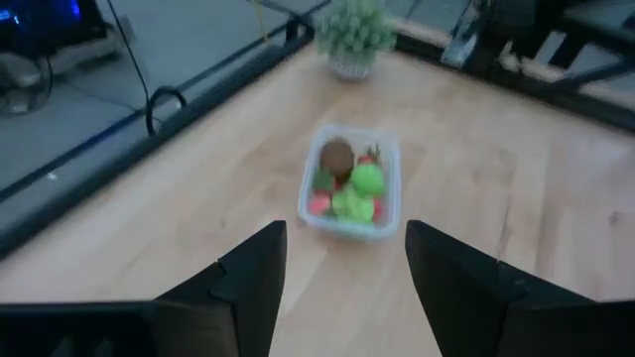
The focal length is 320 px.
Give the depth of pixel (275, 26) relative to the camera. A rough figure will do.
2.55 m.
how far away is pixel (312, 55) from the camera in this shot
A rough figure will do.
0.71 m.
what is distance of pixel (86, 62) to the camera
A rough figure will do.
2.03 m.
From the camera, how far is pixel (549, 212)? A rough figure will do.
0.47 m.
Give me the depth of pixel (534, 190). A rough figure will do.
0.50 m.
